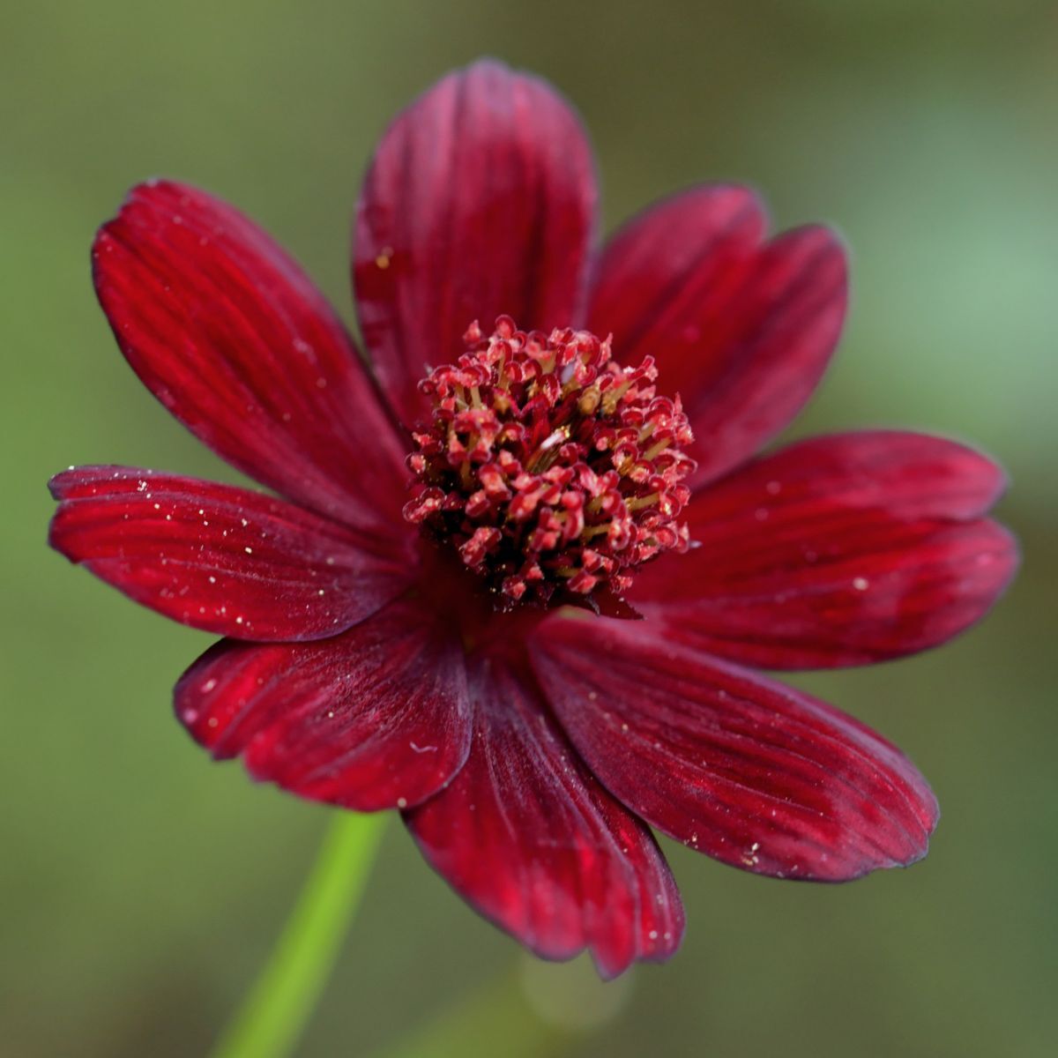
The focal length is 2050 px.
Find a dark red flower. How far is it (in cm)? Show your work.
Pixel: (532, 522)
Edge pixels: (110, 226), (932, 803)
Size in pixels = √((932 - 110)² + (803 - 226)²) = 1004 px
Real size ≈ 4.3 cm
Distance from the camera = focal length · real size / size in pixels = 2050 · 4.3 / 1004 = 8.8 cm
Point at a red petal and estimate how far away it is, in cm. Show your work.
Pixel: (732, 755)
Edge pixels: (532, 656), (922, 853)
Size in pixels = √((922 - 532)² + (853 - 656)²) = 437 px
Real size ≈ 1.8 cm
Distance from the camera = focal length · real size / size in pixels = 2050 · 1.8 / 437 = 8.4 cm
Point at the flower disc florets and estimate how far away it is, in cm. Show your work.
Pixel: (550, 465)
Edge pixels: (434, 369), (658, 554)
Size in pixels = √((658 - 434)² + (554 - 369)²) = 291 px
Real size ≈ 1.2 cm
Distance from the camera = focal length · real size / size in pixels = 2050 · 1.2 / 291 = 8.5 cm
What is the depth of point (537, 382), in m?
0.087
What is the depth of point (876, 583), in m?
0.093
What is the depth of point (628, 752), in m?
0.084
